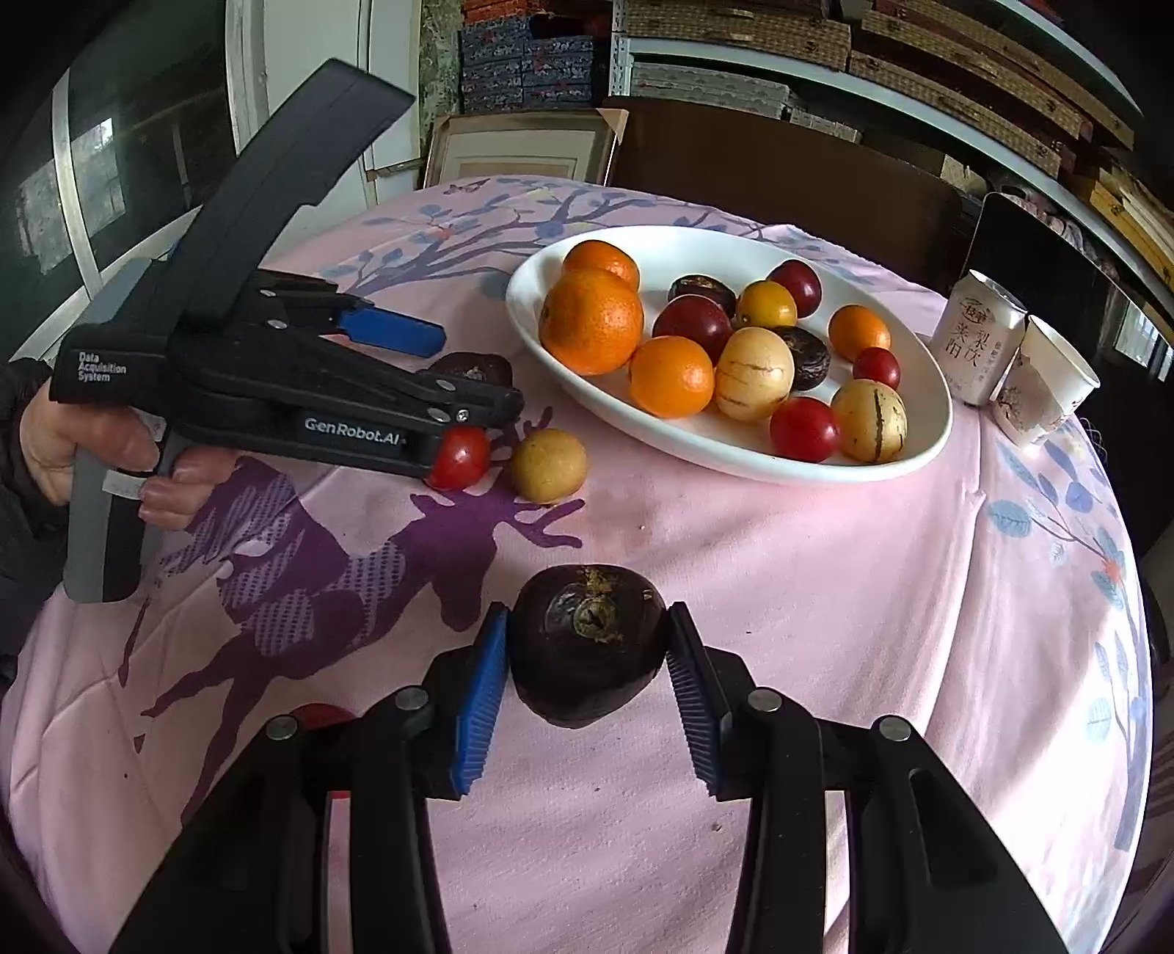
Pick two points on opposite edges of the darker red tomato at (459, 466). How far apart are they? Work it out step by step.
Actual size ~ 2.5 cm
Endpoints: (450, 490), (476, 427)
Apparent size = sqrt((476 - 450)**2 + (490 - 427)**2) = 68 px
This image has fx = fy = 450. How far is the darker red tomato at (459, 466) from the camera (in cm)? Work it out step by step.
Depth = focal length * actual size / apparent size = 450 * 2.5 / 68 = 16.5 cm
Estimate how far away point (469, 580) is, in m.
0.150
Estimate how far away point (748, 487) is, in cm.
18.0
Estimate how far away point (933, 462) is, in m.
0.197
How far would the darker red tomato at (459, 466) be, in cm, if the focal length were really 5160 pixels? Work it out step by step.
Depth = focal length * actual size / apparent size = 5160 * 2.5 / 68 = 189.7 cm
